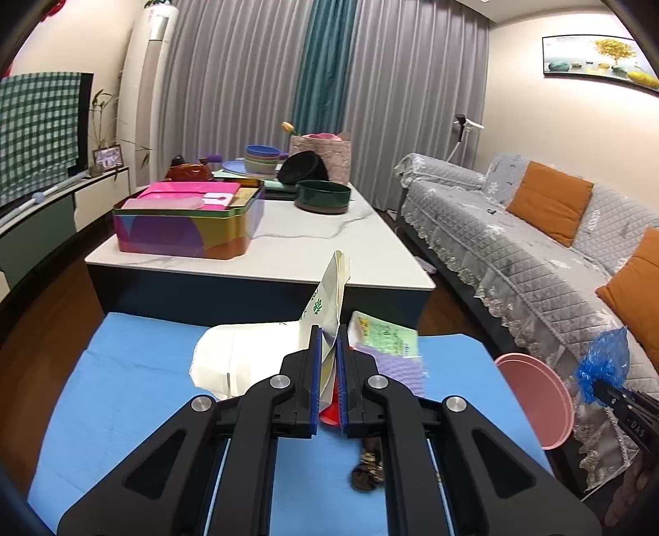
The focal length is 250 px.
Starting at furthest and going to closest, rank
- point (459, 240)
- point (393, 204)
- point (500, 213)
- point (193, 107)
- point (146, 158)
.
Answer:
1. point (393, 204)
2. point (193, 107)
3. point (146, 158)
4. point (500, 213)
5. point (459, 240)

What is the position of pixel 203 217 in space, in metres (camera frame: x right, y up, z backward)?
(-0.175, 0.072, -0.315)

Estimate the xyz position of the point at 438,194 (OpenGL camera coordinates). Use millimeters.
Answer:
(598, 408, -1269)

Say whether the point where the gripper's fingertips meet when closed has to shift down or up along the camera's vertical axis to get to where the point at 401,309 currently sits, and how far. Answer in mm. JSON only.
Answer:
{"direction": "down", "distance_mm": 28}

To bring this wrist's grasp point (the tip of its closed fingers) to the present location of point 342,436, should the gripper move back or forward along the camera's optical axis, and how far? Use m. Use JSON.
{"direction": "forward", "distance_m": 0.115}

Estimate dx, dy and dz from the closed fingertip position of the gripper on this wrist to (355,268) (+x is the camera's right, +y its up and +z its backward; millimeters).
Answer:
(39, 36, -256)

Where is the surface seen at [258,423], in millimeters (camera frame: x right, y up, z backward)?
(-20, -42, -58)

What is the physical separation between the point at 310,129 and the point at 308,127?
24mm

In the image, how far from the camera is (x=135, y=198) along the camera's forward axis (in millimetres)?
321

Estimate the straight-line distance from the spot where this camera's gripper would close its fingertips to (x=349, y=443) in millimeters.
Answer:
197

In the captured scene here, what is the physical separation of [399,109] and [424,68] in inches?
20.26

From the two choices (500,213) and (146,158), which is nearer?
(500,213)

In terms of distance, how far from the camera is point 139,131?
1.227 metres

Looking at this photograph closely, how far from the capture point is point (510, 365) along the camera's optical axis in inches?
16.92

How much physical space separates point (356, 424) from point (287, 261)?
1.060 feet

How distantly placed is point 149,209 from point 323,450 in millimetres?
394

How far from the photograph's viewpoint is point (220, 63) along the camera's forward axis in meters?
1.424

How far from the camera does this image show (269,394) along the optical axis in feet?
0.230

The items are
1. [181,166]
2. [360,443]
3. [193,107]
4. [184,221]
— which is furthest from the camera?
[193,107]

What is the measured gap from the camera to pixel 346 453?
22.6cm

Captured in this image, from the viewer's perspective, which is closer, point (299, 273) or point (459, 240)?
point (299, 273)

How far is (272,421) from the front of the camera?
0.063 m

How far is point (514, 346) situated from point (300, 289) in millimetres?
790

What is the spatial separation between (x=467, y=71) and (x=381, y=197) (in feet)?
5.277

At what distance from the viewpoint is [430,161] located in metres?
1.565

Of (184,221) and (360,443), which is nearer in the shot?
(360,443)

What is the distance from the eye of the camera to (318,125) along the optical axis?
1.827m
